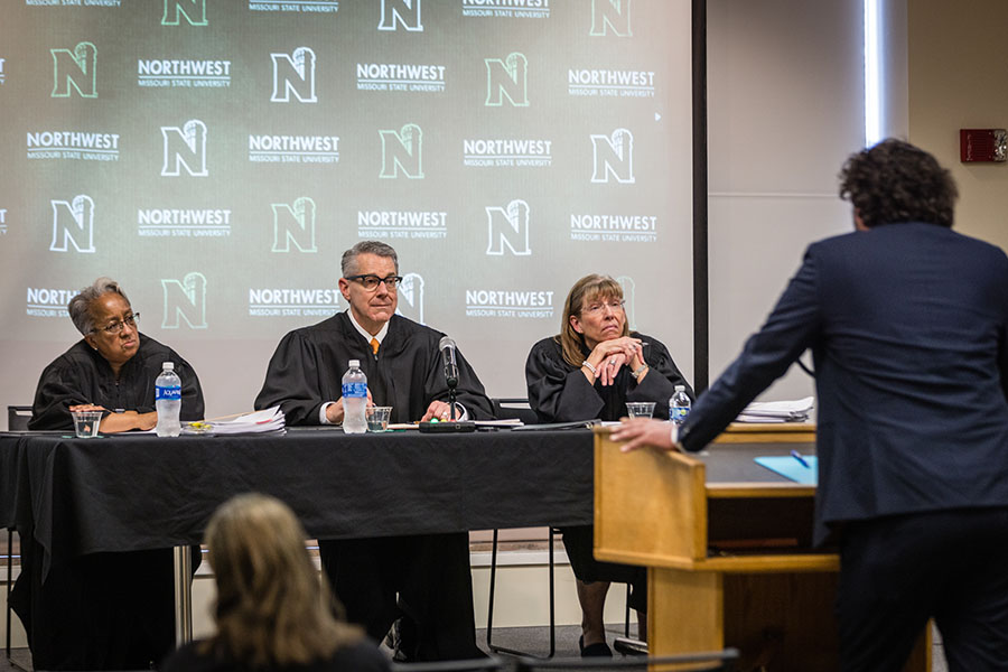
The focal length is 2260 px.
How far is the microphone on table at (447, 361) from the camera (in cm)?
776.2
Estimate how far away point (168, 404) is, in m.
6.99
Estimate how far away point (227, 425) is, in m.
7.03
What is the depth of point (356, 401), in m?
7.41
